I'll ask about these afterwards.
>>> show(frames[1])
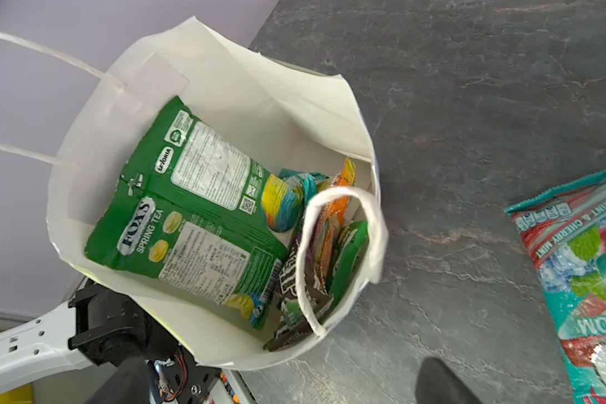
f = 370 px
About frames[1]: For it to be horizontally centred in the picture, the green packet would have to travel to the right.
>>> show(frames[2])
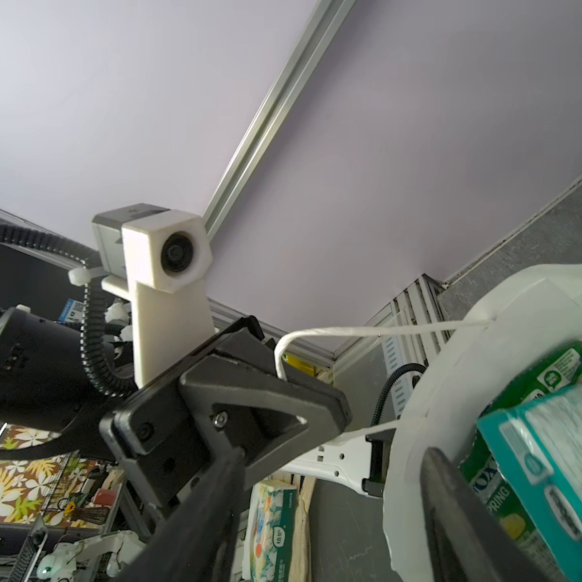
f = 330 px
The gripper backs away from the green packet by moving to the left.
